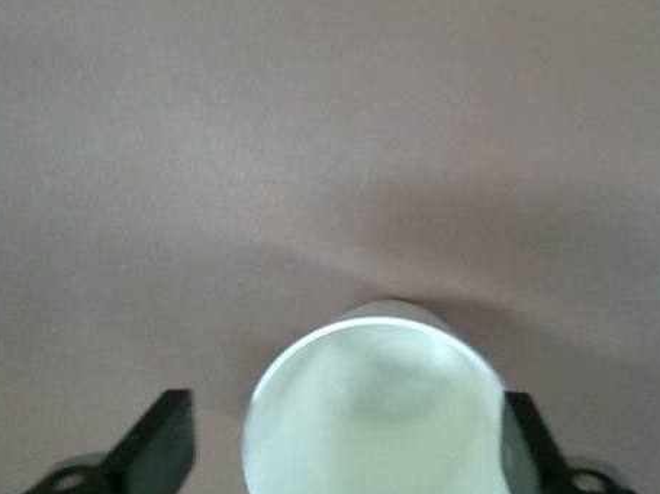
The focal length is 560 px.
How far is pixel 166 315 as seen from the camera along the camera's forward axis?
0.808 ft

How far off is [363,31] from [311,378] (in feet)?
0.46

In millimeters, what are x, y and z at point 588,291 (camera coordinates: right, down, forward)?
(105, 18, 220)

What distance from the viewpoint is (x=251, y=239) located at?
238 mm

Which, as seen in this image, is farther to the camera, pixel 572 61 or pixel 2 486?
pixel 2 486

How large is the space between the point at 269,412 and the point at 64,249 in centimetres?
12.9

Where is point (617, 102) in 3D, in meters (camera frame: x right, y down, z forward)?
(0.115, -0.058, 0.212)

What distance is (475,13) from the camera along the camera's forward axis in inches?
8.56

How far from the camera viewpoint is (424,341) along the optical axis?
228 mm

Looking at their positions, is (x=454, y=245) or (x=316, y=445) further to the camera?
(x=454, y=245)

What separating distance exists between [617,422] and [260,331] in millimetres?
151

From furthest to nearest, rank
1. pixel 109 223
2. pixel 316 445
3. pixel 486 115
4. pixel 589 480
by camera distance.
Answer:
1. pixel 109 223
2. pixel 486 115
3. pixel 316 445
4. pixel 589 480

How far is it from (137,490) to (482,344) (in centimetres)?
14.5

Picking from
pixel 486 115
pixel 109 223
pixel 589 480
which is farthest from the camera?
pixel 109 223

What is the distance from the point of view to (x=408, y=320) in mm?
158

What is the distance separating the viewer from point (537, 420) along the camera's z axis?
0.433 feet

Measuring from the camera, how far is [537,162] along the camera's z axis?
0.718ft

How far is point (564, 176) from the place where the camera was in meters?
0.22

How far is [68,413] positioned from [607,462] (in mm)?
228

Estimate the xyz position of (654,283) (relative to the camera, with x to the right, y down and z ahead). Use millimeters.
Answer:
(131, 15, 216)

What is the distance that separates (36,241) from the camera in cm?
25.2

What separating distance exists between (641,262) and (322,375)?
136 millimetres

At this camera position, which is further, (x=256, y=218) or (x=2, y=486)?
(x=2, y=486)
